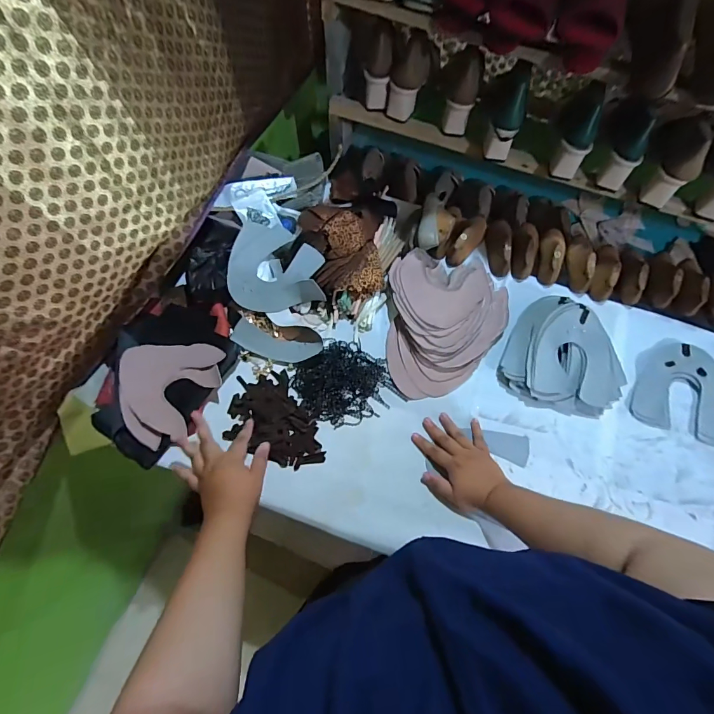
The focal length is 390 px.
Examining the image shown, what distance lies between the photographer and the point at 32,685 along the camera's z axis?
3.191 feet

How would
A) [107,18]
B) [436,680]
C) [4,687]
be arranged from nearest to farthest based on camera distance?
1. [436,680]
2. [107,18]
3. [4,687]

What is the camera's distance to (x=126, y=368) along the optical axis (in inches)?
25.85

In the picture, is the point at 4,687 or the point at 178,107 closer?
the point at 178,107

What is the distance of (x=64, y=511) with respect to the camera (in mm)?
821

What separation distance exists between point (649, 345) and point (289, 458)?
67.5cm

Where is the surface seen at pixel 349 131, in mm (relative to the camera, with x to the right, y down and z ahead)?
(-20, -579, 1000)

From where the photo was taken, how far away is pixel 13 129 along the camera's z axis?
0.406 meters

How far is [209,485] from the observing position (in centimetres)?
54.7

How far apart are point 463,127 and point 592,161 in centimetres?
25.6

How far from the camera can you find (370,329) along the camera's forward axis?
75.0cm

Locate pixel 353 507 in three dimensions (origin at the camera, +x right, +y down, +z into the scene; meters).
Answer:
(-0.006, 0.243, 0.630)

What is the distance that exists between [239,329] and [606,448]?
68.9 centimetres

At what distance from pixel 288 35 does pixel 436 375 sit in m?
0.878

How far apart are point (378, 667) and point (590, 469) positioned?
1.828 feet

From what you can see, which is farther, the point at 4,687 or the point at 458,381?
the point at 4,687

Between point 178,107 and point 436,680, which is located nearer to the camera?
point 436,680

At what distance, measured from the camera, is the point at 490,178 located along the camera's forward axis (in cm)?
115.2

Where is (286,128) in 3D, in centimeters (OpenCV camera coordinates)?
(-19.8, -64.3, 109.8)

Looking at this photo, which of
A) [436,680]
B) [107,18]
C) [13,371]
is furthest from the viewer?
[13,371]

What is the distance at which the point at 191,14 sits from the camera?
58.5 centimetres

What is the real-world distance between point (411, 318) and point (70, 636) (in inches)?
49.43

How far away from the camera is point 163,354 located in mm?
697
